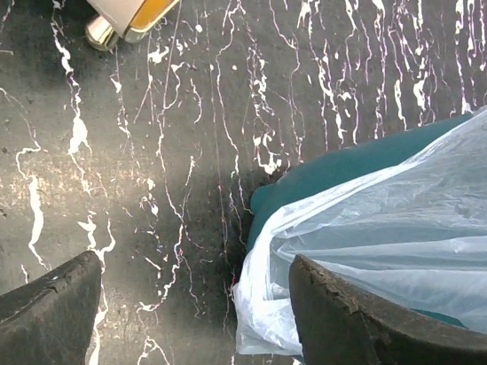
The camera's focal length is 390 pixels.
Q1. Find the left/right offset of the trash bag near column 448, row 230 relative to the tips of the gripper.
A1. 10.7 centimeters right

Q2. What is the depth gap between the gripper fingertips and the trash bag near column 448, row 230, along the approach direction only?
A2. 1.5 centimeters

